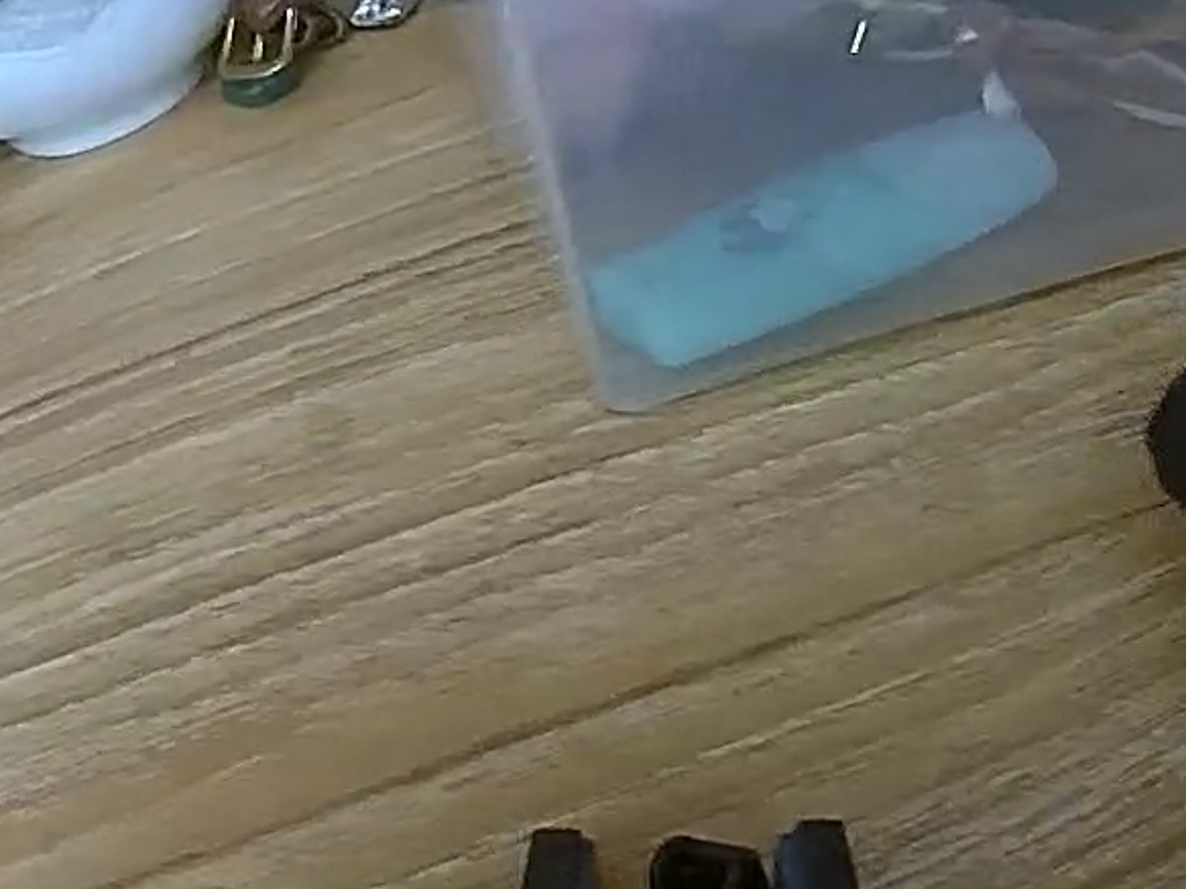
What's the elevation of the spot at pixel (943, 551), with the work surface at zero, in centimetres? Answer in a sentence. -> Its height is 0.0 centimeters.
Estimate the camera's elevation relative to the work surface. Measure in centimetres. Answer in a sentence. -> The camera is at 12.5 centimeters.
